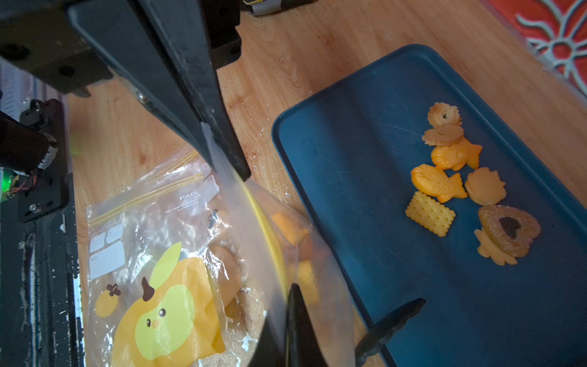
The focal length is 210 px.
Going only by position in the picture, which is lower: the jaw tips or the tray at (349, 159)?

The jaw tips.

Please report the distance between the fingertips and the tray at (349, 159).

~21.7 centimeters.

